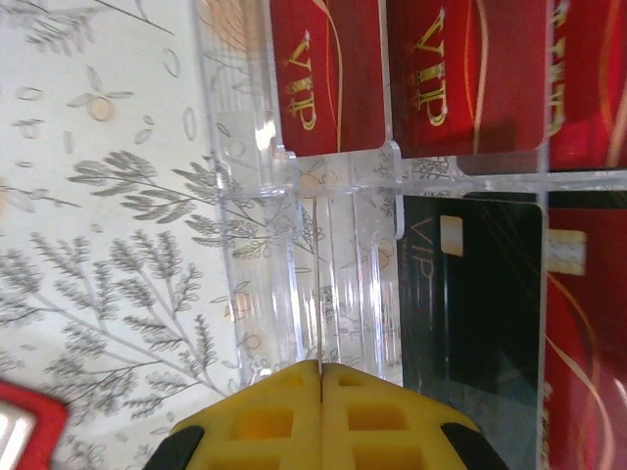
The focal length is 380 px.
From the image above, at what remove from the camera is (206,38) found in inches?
6.06

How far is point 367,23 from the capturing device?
0.100 m

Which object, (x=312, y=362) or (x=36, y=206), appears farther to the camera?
(x=36, y=206)

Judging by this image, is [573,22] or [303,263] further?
[303,263]

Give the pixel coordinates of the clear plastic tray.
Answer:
(303, 275)

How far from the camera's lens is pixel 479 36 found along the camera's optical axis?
0.091 m

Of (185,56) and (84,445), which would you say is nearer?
(185,56)

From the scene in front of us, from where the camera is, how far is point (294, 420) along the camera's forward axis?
0.067m

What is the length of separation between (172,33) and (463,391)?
0.168 m

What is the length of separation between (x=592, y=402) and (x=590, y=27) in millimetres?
87

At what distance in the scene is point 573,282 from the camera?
0.301ft

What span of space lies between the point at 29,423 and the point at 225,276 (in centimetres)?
10.6

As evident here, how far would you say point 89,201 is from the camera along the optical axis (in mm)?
157

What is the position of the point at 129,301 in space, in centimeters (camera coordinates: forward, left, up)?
(16.7, 8.2, -2.9)

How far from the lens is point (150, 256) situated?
0.165m

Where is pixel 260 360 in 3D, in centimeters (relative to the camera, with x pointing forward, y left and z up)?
(18.1, 2.7, -6.0)

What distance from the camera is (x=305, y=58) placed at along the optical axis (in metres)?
0.117

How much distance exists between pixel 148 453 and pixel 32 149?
0.477 ft
